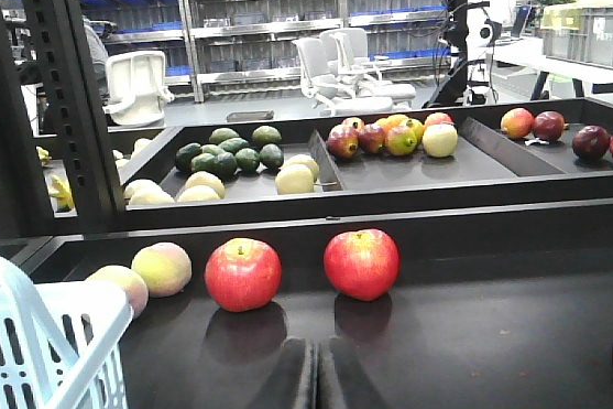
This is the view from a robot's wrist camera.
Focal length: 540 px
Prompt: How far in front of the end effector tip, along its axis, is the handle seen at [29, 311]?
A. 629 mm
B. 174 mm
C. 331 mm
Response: B

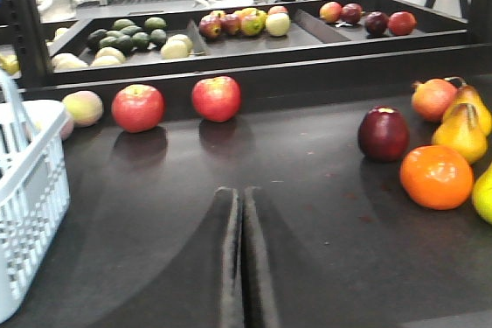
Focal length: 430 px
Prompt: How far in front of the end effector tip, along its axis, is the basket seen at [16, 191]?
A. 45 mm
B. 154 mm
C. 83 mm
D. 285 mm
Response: D

